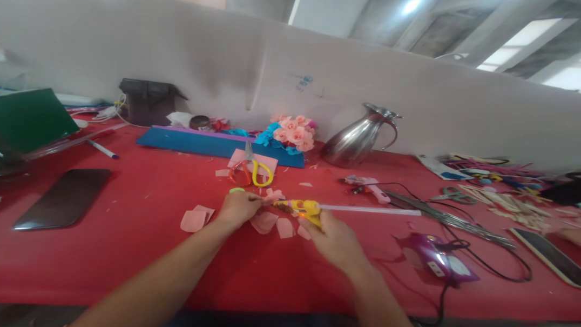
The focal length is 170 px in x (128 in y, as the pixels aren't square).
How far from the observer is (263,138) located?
0.552 meters

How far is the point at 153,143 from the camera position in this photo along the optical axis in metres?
0.424

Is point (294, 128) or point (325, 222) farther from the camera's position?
point (294, 128)

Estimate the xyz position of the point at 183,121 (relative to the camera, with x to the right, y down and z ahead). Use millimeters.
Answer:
(-350, -185, 497)

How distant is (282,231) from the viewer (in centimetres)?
34.8

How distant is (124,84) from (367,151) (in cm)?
81.7

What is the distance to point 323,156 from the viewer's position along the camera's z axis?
0.648 meters

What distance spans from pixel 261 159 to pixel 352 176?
290 mm

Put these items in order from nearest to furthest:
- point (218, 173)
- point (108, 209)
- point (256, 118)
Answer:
point (108, 209), point (218, 173), point (256, 118)

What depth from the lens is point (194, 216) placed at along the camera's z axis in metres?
0.296

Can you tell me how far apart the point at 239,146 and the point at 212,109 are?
231 mm

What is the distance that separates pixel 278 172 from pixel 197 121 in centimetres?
39.3

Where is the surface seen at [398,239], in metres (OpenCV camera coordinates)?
(0.231, 0.224, 0.438)

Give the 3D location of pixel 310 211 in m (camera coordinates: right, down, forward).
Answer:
(0.032, 0.107, 0.305)

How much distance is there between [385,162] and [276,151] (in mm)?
474

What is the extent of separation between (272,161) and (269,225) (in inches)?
9.58

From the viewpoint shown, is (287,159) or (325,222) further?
(287,159)

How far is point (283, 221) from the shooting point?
36.8cm

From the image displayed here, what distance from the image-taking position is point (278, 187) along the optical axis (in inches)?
17.65

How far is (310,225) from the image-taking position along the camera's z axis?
1.035 ft

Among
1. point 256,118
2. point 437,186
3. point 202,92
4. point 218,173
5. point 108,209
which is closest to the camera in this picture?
point 108,209

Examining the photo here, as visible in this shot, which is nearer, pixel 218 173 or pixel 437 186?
pixel 218 173

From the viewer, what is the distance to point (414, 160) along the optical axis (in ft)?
2.876
